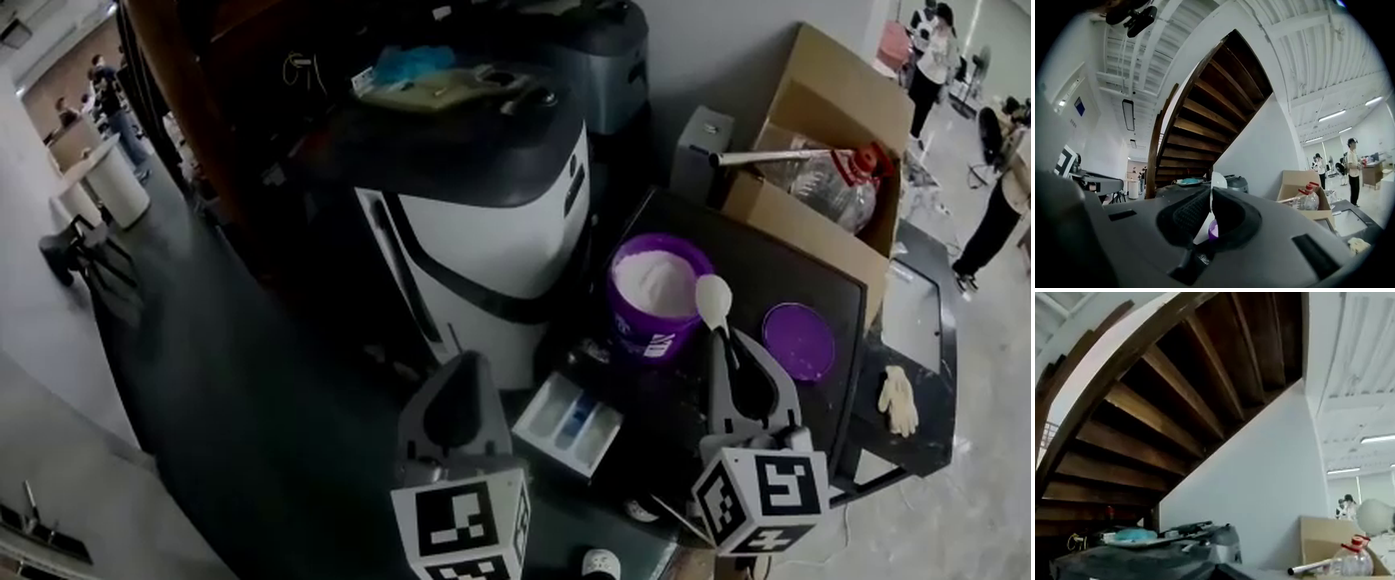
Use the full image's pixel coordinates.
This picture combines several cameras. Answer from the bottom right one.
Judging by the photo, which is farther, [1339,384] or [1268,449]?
[1339,384]

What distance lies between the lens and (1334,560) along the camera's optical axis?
74.4cm

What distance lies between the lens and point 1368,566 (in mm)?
587

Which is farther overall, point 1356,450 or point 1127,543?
point 1356,450

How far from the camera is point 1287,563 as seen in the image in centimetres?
124.4

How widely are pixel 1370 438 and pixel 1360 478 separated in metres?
2.919

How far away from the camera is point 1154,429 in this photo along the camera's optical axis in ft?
3.741

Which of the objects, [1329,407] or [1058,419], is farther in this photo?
[1329,407]

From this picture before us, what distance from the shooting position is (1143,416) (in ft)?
3.474

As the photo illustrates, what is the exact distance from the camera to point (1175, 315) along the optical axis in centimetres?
75.5

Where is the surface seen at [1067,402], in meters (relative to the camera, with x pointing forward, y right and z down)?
(1.066, -1.030, -0.280)

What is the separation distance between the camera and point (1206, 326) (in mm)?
1006

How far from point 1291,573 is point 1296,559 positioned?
0.844 m

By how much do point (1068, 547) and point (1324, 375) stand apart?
2.728 m

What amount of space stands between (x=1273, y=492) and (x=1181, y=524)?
987mm

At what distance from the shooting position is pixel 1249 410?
1.787 m

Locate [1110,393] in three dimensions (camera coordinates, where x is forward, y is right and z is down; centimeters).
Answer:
(84.3, -52.2, -23.2)

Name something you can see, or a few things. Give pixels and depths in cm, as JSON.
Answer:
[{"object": "wooden staircase", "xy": [1184, 387], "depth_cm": 114.9}]
